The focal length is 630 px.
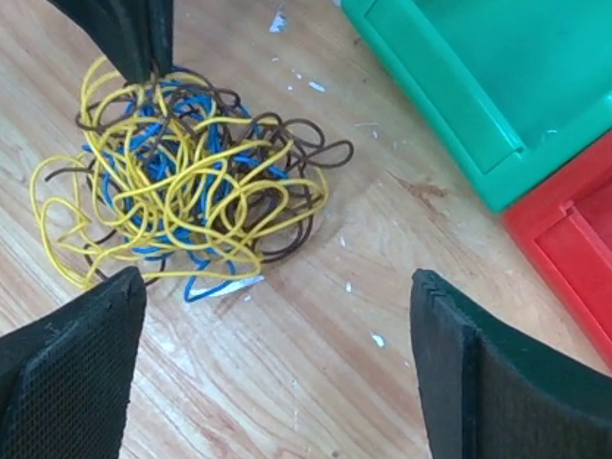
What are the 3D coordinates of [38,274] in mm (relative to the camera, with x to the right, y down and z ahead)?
(-127, 21, 299)

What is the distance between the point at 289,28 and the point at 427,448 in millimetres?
210

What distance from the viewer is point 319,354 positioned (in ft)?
0.91

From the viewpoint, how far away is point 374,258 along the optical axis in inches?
11.29

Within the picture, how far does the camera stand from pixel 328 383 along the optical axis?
0.904 ft

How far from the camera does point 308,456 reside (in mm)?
269

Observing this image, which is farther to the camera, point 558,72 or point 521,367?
point 558,72

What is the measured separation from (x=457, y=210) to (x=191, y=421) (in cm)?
15.1

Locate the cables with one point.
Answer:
[179,186]

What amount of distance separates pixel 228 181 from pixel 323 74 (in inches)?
3.41

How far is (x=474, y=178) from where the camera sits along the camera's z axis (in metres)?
0.26

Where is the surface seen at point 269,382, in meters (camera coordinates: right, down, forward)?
(-0.016, 0.066, 0.278)

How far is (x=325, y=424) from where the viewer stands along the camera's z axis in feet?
0.89

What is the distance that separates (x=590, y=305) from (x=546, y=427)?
0.19 meters

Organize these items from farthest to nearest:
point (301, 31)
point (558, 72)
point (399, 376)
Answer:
point (301, 31) → point (558, 72) → point (399, 376)

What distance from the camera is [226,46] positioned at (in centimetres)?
32.0

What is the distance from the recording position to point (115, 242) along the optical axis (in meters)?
0.30
